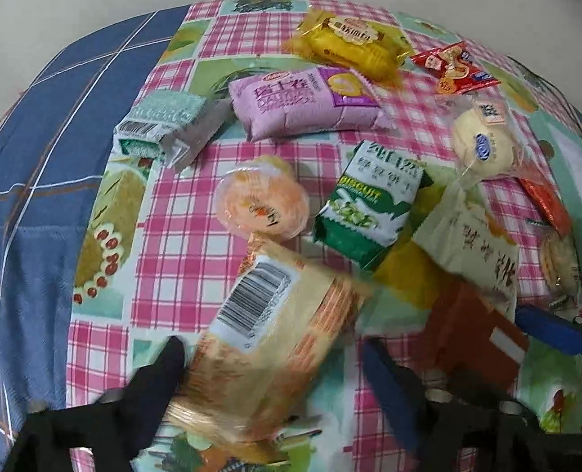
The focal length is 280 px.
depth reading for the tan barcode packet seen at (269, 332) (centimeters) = 10.3
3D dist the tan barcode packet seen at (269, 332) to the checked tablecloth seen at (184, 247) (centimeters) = 7.8
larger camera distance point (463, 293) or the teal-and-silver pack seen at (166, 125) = teal-and-silver pack seen at (166, 125)
